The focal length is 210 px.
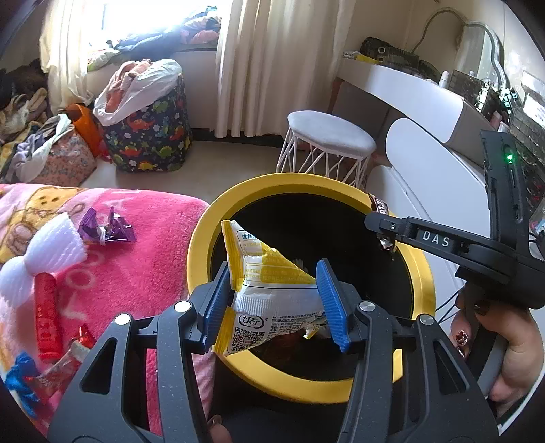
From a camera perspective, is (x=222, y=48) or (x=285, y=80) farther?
(x=285, y=80)

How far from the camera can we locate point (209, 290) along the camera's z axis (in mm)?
85

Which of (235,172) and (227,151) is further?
(227,151)

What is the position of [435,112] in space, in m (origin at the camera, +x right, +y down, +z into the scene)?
(0.441, -0.282, 0.385)

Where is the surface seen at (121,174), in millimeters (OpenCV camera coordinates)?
(-902, -252, 1000)

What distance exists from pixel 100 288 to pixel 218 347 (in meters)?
0.152

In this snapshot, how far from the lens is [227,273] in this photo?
9.9 cm

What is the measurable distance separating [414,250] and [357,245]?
0.092 meters

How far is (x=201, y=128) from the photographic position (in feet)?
4.080

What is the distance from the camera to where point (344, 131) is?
708 millimetres

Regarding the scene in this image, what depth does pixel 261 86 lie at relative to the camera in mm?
1012

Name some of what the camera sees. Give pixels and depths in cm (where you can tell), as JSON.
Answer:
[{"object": "red wrapper", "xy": [46, 317]}, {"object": "dinosaur-print bag", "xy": [150, 130], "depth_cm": 82.7}, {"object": "white foam sleeve", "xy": [44, 249]}, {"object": "pink blanket", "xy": [146, 252], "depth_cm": 19.0}, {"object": "white stool", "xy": [329, 147], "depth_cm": 62.5}, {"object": "purple wrapper", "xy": [106, 228], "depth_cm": 17.8}]

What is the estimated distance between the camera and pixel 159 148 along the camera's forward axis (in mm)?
930

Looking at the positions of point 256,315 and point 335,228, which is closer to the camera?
point 256,315

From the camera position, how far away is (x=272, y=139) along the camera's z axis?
1329 mm

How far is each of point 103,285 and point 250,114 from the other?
1169 millimetres

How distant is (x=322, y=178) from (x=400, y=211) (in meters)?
0.431

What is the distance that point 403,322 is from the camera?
2.65 inches
